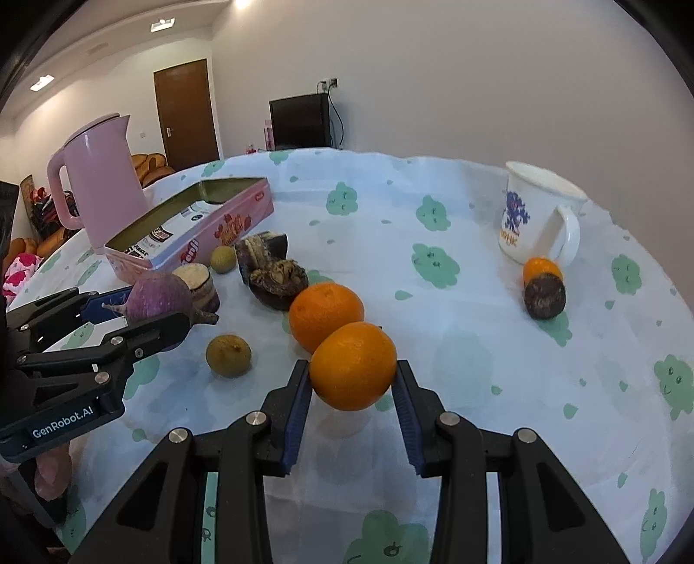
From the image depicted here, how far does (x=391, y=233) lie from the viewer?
0.945ft

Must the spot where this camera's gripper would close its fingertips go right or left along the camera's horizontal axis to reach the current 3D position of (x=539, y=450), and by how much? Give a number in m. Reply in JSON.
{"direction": "right", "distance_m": 0.054}

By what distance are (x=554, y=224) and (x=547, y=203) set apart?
0.074 ft

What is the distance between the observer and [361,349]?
104 millimetres

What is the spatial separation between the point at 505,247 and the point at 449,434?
0.258 meters

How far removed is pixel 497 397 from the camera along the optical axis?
140 mm

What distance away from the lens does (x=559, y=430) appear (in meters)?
0.115

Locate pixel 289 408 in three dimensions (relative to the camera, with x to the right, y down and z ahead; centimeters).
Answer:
(-2.1, 3.7, 8.4)

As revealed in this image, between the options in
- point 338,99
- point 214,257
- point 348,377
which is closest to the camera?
point 348,377

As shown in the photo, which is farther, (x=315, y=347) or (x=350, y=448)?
(x=315, y=347)

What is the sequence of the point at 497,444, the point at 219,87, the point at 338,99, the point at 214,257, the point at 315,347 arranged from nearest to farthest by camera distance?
the point at 497,444, the point at 315,347, the point at 214,257, the point at 338,99, the point at 219,87

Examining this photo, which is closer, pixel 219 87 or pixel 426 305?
pixel 426 305

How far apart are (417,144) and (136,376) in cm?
151.7

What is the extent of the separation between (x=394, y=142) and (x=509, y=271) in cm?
142.0

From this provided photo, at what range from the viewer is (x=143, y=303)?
0.386ft

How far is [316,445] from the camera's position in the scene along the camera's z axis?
126 mm

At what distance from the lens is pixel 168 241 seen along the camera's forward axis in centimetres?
30.0

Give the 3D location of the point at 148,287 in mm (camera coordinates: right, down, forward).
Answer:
(-117, -6, 122)

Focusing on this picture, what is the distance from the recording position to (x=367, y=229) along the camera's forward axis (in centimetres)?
29.5

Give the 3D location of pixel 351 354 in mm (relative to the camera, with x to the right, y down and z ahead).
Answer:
(1, 22, 103)

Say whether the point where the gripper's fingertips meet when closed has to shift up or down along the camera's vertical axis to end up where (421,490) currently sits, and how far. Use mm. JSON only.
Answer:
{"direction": "down", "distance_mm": 59}

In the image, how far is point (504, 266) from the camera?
0.796 ft

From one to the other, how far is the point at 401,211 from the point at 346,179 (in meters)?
0.091

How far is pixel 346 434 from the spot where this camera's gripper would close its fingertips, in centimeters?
3.7

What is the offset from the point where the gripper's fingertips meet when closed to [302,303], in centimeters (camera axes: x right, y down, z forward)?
(-3.0, -3.4, 3.2)

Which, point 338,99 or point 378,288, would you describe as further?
point 338,99

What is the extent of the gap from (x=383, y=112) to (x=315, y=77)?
73.3 cm
